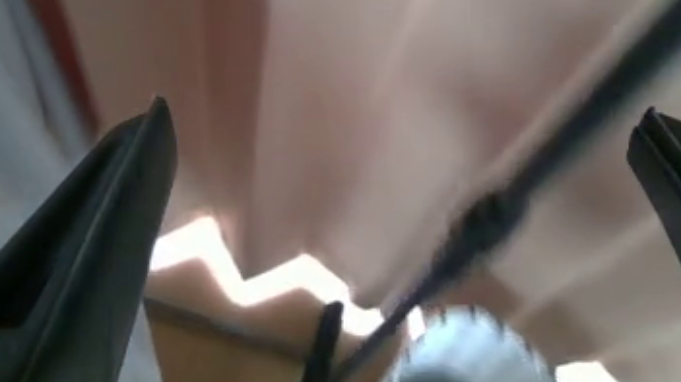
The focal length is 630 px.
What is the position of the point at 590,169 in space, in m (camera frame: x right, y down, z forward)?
(0.250, -0.022, 0.616)

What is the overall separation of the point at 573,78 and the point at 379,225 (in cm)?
37.8

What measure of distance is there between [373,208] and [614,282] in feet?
1.111

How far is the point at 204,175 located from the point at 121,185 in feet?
2.335

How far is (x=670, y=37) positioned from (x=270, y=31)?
1.186 ft

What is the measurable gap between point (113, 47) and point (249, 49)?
0.133 m

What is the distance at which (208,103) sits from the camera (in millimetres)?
642

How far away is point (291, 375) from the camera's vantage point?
1.031m

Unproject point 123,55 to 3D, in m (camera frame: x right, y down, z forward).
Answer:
(-0.202, -0.127, 0.583)

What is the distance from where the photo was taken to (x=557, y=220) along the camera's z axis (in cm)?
71.8

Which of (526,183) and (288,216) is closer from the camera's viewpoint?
(526,183)

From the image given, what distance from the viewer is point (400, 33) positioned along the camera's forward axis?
0.477 meters

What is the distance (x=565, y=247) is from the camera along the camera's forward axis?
76.5 cm

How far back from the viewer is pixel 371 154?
65.6cm

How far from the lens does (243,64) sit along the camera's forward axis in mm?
567

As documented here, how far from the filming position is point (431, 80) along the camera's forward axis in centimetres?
51.8

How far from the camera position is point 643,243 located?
0.716 m

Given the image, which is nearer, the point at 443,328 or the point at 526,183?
the point at 526,183

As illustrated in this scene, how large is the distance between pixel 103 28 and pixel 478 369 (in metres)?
0.556

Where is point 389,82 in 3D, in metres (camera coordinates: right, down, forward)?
(0.042, -0.094, 0.536)
